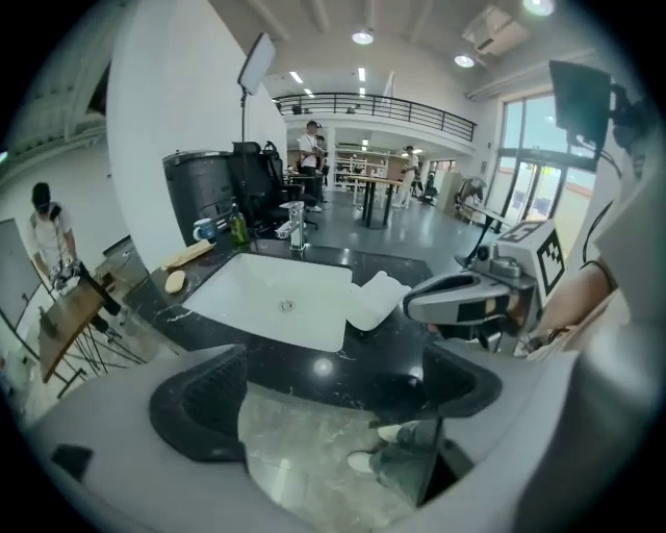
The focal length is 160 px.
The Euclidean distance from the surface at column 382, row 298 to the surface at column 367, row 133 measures 591 centimetres.
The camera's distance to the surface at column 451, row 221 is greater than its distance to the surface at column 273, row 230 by 143 centimetres.
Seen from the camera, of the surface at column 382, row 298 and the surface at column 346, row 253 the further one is the surface at column 346, row 253.
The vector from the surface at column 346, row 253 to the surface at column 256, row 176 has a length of 150 centimetres.
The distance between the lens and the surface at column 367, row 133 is 411 centimetres.
